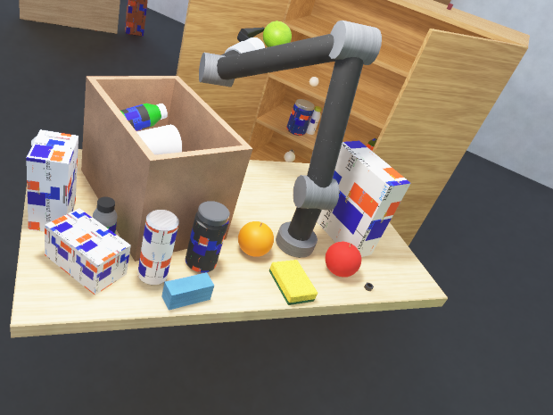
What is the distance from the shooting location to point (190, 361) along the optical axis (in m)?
1.52

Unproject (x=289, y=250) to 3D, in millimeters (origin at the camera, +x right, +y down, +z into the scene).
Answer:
(26, 88, 970)

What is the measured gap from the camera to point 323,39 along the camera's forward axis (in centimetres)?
84.6

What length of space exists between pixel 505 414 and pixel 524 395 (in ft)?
0.52

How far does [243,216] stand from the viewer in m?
1.04

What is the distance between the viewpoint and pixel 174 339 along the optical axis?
5.129 ft

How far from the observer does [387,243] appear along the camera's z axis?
3.682 feet

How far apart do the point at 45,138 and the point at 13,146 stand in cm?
159.3

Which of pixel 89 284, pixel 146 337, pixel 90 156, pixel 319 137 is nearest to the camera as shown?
pixel 89 284

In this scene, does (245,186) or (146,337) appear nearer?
(245,186)

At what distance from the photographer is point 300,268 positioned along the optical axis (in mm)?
922

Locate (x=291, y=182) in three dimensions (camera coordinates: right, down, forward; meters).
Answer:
(0.038, -0.065, 1.217)

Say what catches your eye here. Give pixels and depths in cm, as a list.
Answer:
- bottle (144, 115): 89.2 cm
- can (157, 246): 75.2 cm
- jar (207, 236): 80.9 cm
- box (51, 178): 76.6 cm

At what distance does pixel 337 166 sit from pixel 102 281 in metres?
0.54

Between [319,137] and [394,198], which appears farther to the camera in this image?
[394,198]

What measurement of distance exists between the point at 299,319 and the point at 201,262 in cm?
103.8

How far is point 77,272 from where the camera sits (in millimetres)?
755

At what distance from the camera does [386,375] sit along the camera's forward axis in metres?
1.72
